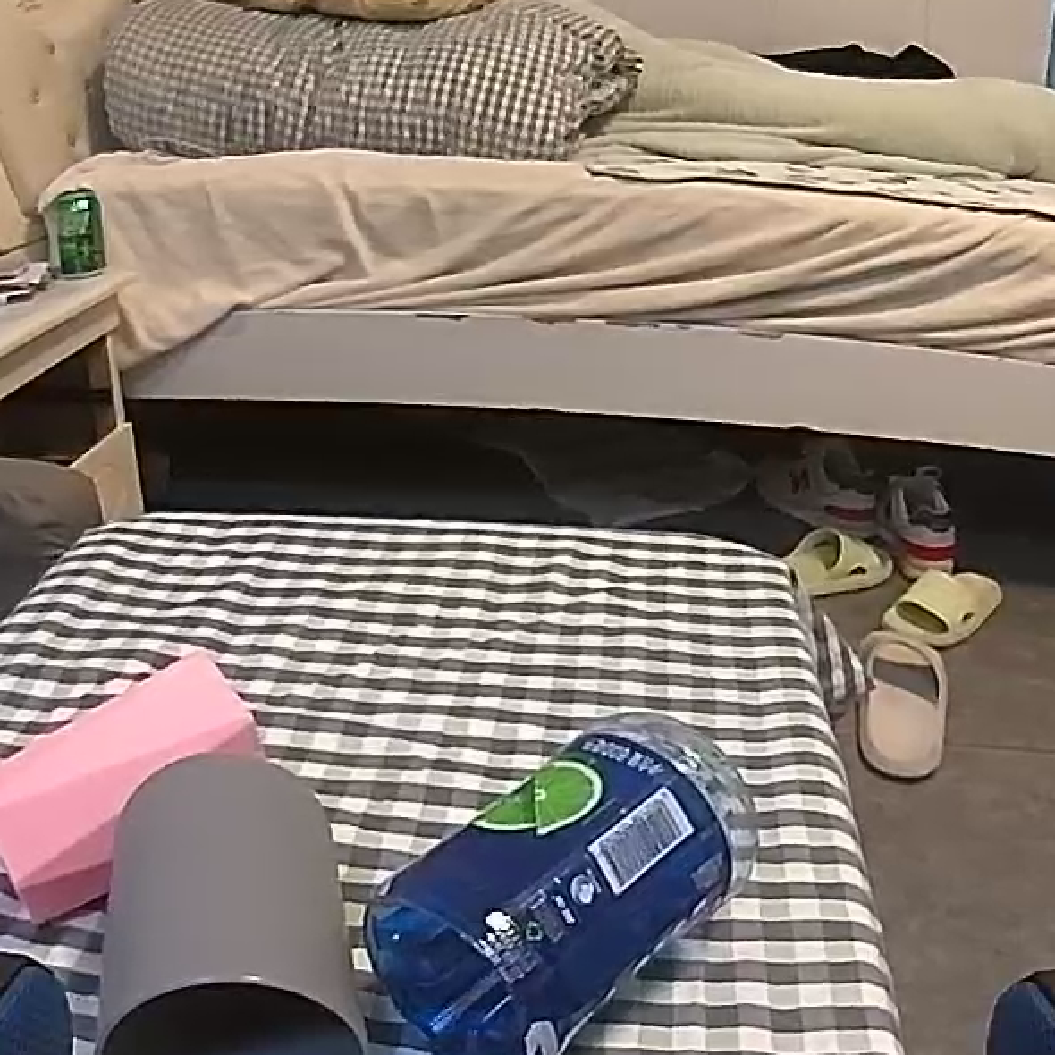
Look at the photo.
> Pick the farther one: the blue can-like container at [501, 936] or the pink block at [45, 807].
the pink block
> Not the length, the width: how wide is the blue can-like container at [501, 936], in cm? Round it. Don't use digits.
six centimetres
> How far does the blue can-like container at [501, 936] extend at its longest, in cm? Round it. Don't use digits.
twelve centimetres
